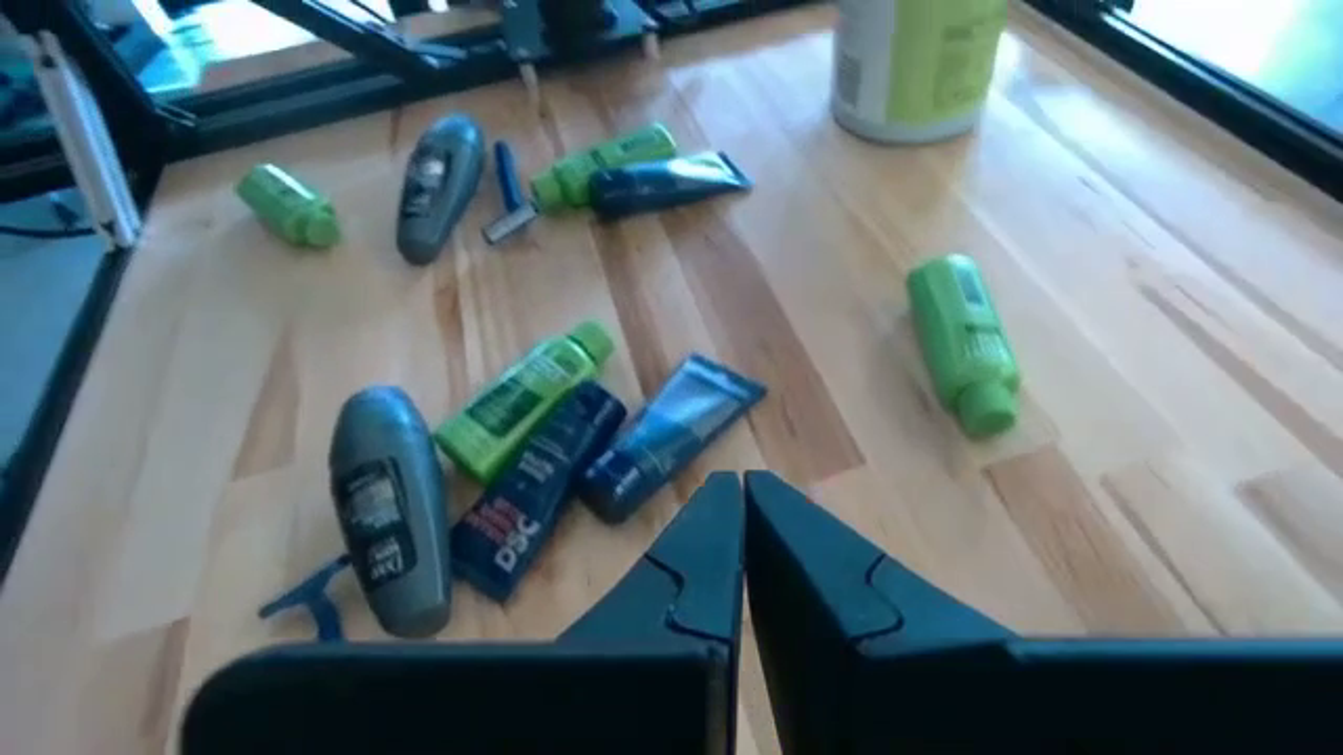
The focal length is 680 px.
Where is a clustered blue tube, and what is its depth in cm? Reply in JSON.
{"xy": [672, 435], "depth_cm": 30.3}
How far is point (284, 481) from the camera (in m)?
0.33
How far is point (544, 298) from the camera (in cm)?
39.7
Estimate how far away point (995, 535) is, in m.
0.28
